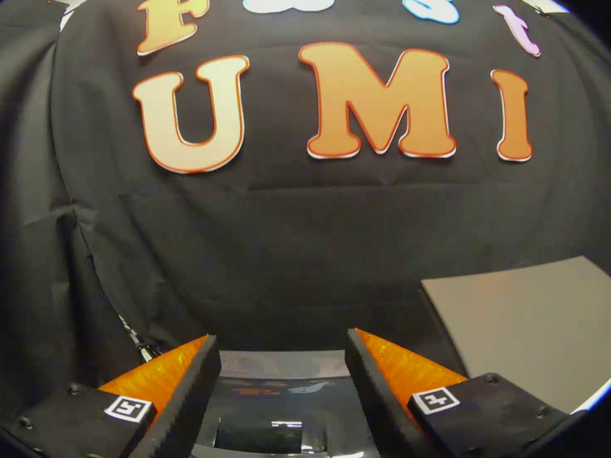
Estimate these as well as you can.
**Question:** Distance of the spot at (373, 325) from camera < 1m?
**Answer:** Yes.

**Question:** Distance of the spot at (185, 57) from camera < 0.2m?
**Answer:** No.

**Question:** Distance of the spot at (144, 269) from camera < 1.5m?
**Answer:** Yes.

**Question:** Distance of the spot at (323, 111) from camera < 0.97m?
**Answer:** Yes.

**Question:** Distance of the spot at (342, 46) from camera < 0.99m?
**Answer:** Yes.

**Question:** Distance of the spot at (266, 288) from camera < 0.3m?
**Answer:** No.

